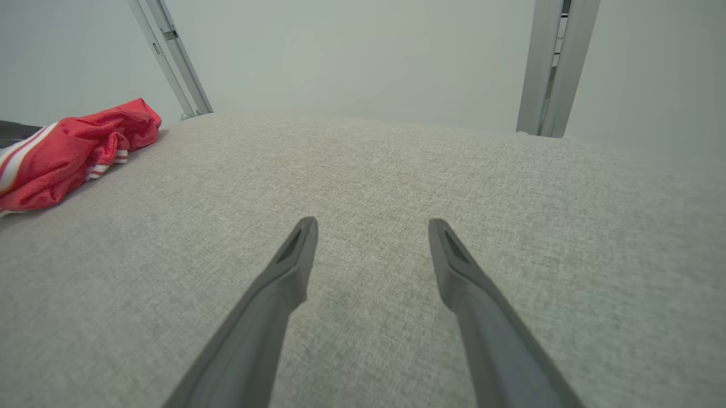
Prompt: is the spot at pixel (284, 96) behind the garment at (74, 144) depth-wise
Options: No | Yes
Response: Yes

Prompt: What's the camera's distance to the spot at pixel (292, 142)?
Options: 265 mm | 412 mm
Response: 265 mm

Prompt: How far is the spot at pixel (488, 21) from where the picture was taken?
Options: 423 mm | 671 mm
Response: 423 mm

Prompt: The garment at (74, 144) is how far from the spot at pixel (488, 21)?
Options: 541 mm | 248 mm
Response: 541 mm

Prompt: Which is the more faraway one, the spot at pixel (544, 161) or the spot at pixel (420, 238)?
Options: the spot at pixel (544, 161) | the spot at pixel (420, 238)
Response: the spot at pixel (544, 161)

Prompt: Depth of the spot at pixel (97, 201) from the viewer?
Options: 149 mm | 233 mm
Response: 233 mm

Prompt: Find the depth of the spot at pixel (384, 273).
Options: 76 mm | 122 mm
Response: 122 mm

Prompt: Can you estimate how far the spot at pixel (97, 201) is from the spot at pixel (384, 273)?
Options: 452 mm | 782 mm | 152 mm | 262 mm
Response: 262 mm

